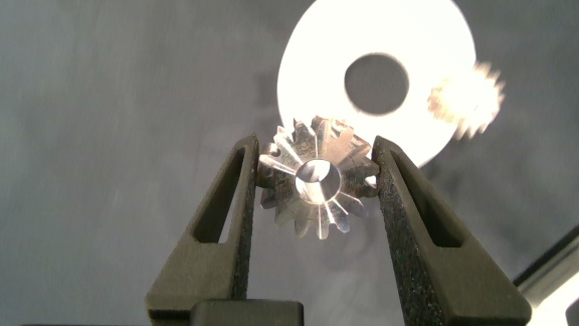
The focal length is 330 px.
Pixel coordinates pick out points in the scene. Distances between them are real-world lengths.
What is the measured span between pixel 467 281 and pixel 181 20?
0.745 feet

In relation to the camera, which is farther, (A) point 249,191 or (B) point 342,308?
(B) point 342,308

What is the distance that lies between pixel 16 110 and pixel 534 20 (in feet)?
1.25

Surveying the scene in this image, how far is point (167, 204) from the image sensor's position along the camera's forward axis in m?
0.26

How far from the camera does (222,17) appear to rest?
0.732ft

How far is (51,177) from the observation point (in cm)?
24.9

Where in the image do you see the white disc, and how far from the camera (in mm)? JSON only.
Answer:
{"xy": [369, 16], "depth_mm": 219}

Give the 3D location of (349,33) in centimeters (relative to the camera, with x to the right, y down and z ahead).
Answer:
(4.1, -8.9, 22.3)

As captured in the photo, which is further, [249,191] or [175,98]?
[175,98]

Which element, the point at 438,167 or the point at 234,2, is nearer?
the point at 234,2

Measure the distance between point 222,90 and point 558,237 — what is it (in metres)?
0.31

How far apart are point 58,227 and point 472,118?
1.055 feet

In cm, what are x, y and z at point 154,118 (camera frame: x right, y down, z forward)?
(-10.0, -3.3, 23.9)

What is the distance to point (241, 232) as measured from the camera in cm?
8.1

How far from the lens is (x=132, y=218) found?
0.26 meters

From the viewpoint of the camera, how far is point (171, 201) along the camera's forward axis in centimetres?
25.7

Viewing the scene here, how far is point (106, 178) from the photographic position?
251 mm

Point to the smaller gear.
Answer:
(317, 181)

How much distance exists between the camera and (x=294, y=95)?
233 millimetres
